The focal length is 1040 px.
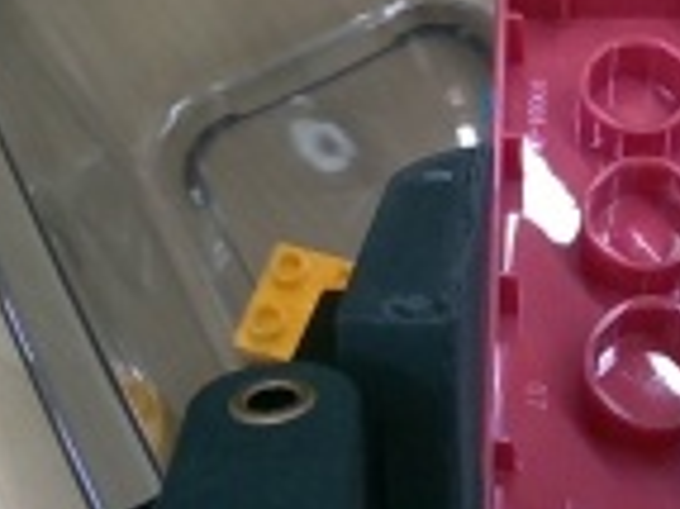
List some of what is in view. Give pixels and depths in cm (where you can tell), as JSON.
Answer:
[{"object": "clear plastic bin", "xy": [40, 130]}, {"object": "red brick", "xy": [653, 244], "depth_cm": 9.8}]

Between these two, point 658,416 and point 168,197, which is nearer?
point 658,416

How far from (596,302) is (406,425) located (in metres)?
0.029

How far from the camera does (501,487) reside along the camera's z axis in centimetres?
9.0

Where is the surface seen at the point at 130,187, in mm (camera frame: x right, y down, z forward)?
(-61, -21, 332)

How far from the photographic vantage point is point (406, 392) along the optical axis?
2.94 inches

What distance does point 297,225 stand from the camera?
31.6 cm

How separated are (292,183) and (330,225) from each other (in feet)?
0.064

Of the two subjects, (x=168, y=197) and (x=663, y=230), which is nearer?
(x=663, y=230)

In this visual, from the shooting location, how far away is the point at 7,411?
30.6 centimetres

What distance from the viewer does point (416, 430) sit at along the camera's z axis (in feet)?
0.248

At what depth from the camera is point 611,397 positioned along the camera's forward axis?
0.300ft

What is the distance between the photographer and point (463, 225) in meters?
0.085

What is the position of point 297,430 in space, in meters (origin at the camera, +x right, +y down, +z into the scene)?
(-0.002, 0.011, 0.069)

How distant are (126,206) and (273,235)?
0.046 m

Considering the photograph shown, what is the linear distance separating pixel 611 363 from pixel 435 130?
0.776ft

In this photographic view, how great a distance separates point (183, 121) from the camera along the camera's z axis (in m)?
0.339

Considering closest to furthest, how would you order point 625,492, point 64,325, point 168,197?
point 625,492
point 64,325
point 168,197
